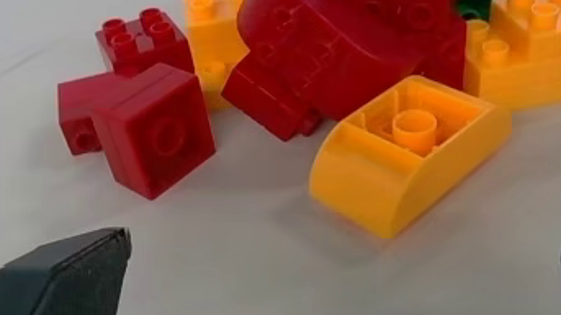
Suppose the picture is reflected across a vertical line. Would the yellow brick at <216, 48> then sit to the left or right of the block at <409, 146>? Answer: Right.
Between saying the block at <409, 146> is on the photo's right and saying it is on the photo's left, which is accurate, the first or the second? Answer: The first.
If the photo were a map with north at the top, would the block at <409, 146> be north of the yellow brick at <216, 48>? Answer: No.
